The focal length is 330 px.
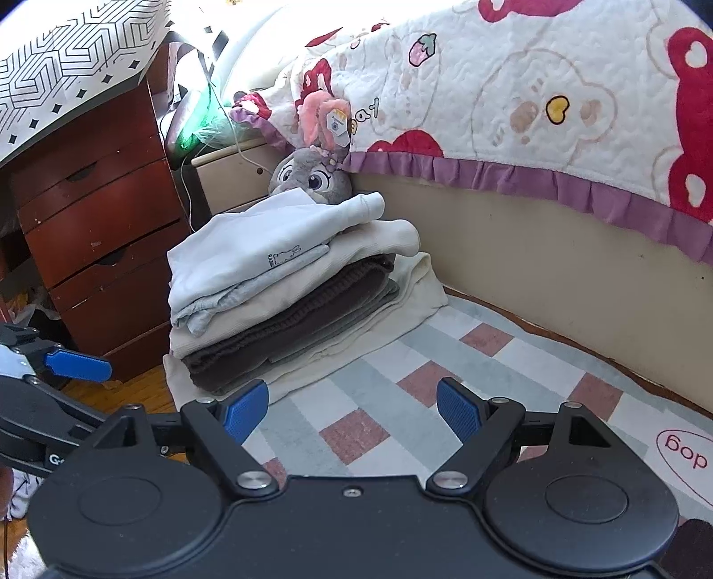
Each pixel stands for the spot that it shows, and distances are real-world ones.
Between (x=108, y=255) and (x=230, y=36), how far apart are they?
2.979 ft

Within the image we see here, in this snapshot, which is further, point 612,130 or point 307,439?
point 307,439

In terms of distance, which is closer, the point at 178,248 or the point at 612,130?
the point at 612,130

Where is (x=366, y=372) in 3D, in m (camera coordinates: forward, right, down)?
(0.519, 0.020, 0.095)

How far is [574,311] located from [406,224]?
0.300m

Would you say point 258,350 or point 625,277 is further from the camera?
point 258,350

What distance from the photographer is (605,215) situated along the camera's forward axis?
318mm

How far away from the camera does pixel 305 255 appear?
1.537 ft

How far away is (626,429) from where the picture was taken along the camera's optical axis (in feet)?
0.977

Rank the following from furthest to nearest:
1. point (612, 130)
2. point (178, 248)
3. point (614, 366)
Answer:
point (178, 248)
point (614, 366)
point (612, 130)

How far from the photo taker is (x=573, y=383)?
389 mm

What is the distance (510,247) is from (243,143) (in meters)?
0.708

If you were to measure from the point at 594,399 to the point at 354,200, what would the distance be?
447 mm

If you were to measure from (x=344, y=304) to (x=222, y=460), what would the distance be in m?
0.462

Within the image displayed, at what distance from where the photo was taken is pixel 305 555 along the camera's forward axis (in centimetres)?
4.0

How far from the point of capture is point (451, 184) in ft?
1.731

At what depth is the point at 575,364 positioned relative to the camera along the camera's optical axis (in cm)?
41.4

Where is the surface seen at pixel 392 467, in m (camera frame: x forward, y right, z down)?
(0.364, 0.047, 0.183)

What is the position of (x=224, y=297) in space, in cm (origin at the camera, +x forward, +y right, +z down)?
(45.1, -18.2, -2.1)

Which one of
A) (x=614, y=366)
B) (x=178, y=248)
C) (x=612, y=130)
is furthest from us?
(x=178, y=248)

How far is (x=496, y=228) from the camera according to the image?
50.3 centimetres

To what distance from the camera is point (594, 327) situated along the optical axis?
0.402 meters

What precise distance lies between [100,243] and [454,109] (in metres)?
0.690
